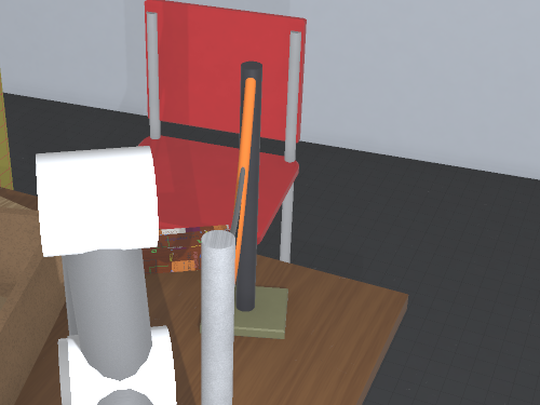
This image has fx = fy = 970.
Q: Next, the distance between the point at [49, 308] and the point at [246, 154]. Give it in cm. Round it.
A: It comes to 36cm.
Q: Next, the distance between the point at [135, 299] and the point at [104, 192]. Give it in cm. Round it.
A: It comes to 11cm.
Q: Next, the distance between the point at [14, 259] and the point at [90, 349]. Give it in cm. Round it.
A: It comes to 59cm.
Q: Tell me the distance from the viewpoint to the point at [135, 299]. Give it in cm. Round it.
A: Somewhere near 77cm.
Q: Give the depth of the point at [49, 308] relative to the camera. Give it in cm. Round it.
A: That's 126cm.
